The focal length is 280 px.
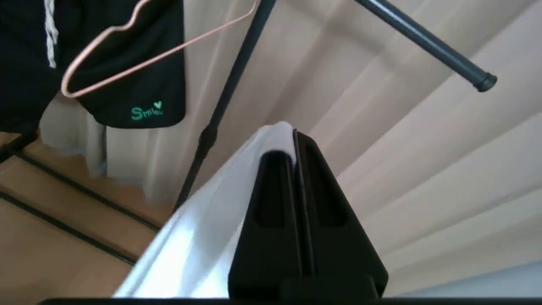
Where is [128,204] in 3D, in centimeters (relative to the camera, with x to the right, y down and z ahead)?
(-63.3, 23.2, 123.6)

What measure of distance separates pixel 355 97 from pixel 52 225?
120.3 centimetres

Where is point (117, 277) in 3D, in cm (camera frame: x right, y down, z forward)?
(-58.7, 48.1, 106.0)

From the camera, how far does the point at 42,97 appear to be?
61.6cm

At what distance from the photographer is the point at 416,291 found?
1.088 metres

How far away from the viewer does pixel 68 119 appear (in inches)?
43.40

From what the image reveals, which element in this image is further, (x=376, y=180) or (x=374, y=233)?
(x=374, y=233)

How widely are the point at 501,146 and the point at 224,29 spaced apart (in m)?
0.698

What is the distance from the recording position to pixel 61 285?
3.197 ft

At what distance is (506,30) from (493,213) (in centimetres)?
50.4

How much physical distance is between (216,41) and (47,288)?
1.021 metres

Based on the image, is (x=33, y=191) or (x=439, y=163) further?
(x=33, y=191)

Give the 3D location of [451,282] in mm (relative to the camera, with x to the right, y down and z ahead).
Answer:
(662, 470, 991)

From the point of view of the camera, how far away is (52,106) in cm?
103.2

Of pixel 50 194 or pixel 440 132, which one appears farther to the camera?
pixel 50 194

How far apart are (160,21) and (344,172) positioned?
0.592 metres

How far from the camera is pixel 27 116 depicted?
642 mm

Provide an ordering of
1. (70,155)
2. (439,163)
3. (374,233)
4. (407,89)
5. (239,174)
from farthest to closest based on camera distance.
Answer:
(70,155) → (374,233) → (439,163) → (407,89) → (239,174)

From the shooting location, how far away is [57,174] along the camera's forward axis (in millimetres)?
1174

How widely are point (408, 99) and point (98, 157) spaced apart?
1179 mm

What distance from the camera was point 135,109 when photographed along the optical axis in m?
0.755

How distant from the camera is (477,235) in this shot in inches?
32.14

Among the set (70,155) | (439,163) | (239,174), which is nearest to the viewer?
(239,174)
